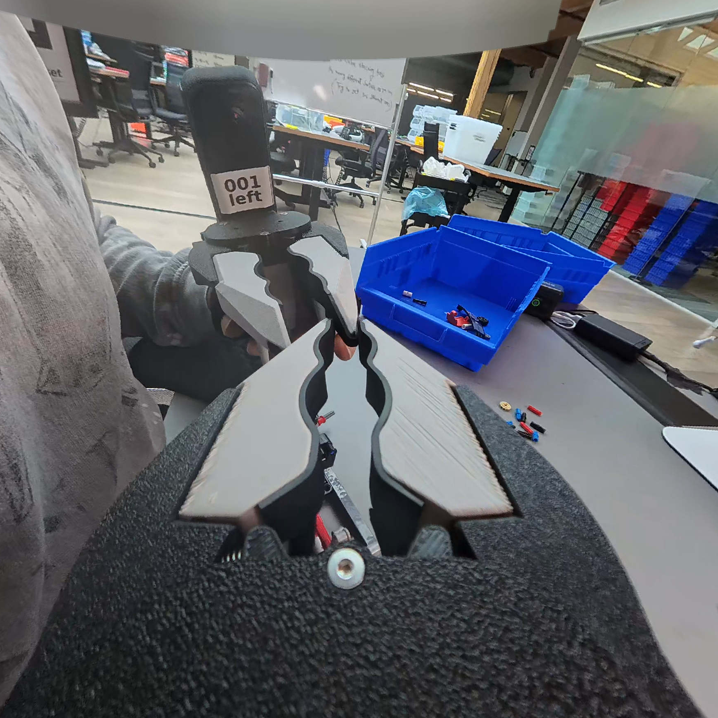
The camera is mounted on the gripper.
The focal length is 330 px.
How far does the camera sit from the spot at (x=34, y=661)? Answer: about 4.5 cm
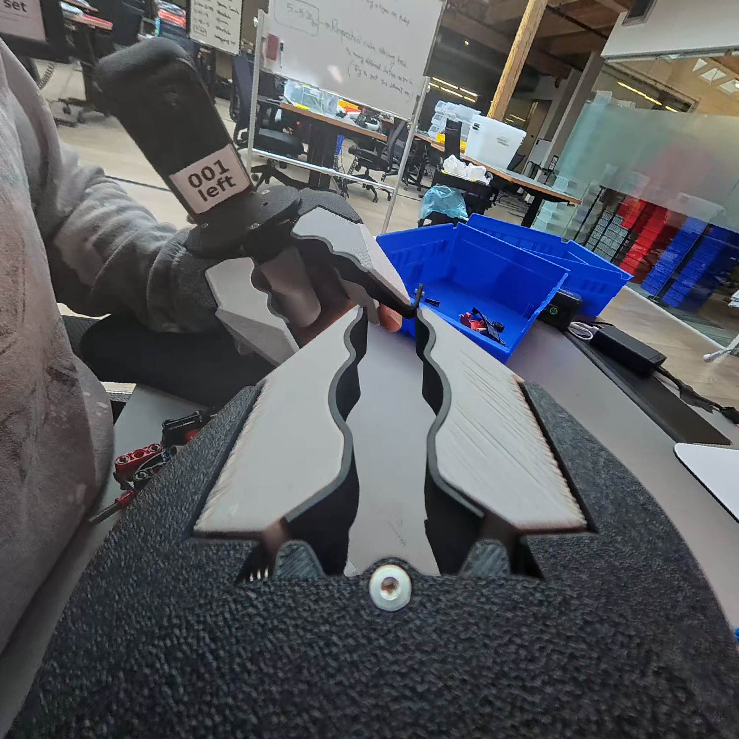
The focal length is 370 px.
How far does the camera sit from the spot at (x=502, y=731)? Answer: about 4.2 cm
